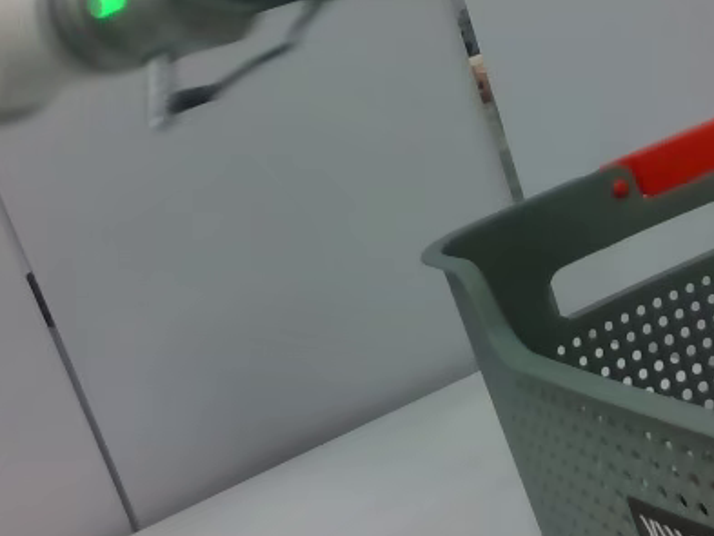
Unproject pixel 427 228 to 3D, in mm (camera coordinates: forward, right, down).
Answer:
(919, 59, -34)

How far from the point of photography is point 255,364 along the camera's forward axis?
0.893m

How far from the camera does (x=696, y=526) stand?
1.143 ft

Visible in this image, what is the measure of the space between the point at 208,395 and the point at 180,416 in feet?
0.089

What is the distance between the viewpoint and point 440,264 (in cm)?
46.1

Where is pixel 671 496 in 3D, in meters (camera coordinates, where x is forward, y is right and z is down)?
(0.356, 0.101, 0.074)

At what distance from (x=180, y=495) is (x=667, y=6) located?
52.3 centimetres

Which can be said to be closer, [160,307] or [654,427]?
[654,427]

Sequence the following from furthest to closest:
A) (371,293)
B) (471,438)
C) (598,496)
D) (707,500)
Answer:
(371,293) > (471,438) > (598,496) > (707,500)

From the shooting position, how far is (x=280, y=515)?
775 mm

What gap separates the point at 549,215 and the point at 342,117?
1.275 feet

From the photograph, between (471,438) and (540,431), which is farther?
(471,438)

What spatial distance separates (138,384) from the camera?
0.869 m

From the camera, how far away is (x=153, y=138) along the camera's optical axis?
0.847 m

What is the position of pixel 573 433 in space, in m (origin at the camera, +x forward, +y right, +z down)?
(0.407, 0.080, 0.061)

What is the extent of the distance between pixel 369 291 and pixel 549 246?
39.6cm

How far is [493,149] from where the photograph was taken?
92.5 cm

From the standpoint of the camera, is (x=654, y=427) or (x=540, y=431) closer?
(x=654, y=427)

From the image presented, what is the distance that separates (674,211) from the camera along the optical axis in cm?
54.7

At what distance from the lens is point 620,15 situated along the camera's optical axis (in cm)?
77.0

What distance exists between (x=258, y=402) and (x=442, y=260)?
46.4 cm

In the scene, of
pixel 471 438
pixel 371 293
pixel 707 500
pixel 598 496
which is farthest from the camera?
pixel 371 293

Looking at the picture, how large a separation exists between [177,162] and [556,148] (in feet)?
0.995
